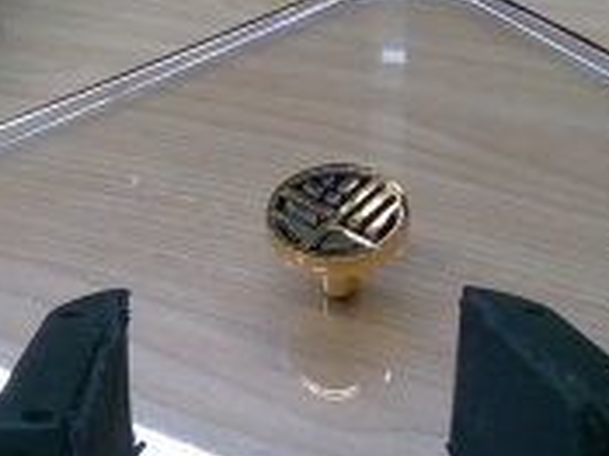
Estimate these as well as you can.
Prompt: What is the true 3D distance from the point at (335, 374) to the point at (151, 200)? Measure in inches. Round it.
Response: Just about 3 inches.

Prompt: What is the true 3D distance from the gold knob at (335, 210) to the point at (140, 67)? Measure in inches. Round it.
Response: Just about 5 inches.

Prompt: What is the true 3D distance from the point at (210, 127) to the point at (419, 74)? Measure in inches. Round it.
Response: Just about 3 inches.

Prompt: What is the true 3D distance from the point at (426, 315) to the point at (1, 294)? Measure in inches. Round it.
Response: Just about 5 inches.

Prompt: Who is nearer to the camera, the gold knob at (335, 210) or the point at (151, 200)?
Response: The gold knob at (335, 210) is in front.

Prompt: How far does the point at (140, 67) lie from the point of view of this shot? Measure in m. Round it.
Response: The camera is 0.28 meters from the point at (140, 67).

